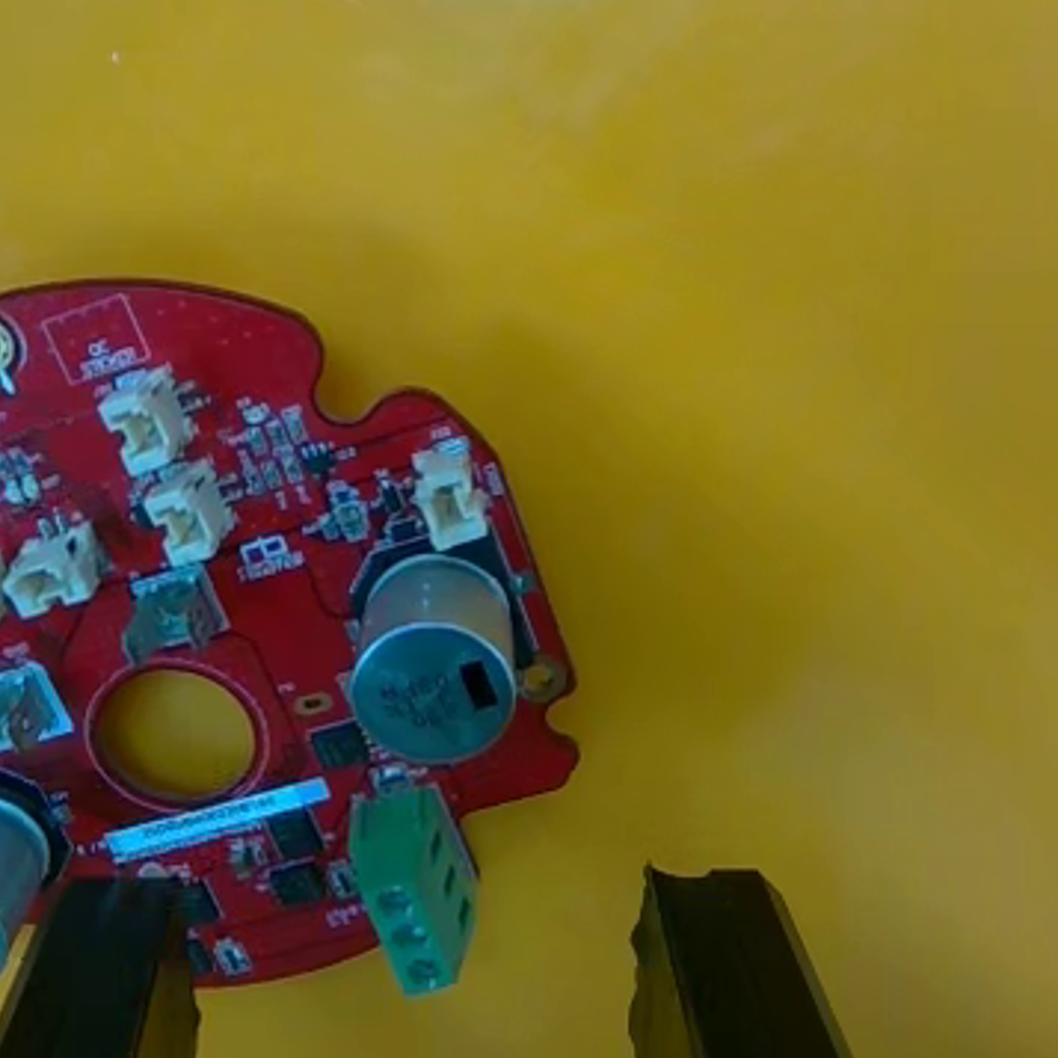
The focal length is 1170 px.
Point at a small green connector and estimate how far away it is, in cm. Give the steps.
Position in the image: (419, 881)
Edge pixels: (383, 795), (455, 977)
Size in pixels = sqrt((455 - 383)^2 + (977 - 795)^2) = 196 px
True size: about 2.0 cm
Depth = focal length * true size / size in pixels = 1170 * 2.0 / 196 = 11.9 cm
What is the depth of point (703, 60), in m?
0.123
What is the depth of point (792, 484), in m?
0.130
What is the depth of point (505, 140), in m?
0.126
